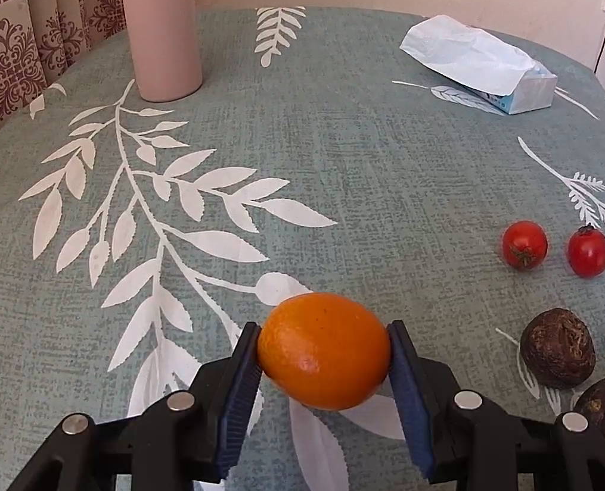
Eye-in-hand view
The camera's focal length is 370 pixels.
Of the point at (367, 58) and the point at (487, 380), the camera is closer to the point at (487, 380).
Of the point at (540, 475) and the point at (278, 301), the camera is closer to the point at (540, 475).
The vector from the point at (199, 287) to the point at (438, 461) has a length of 135 millimetres.
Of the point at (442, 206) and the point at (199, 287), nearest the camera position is the point at (199, 287).
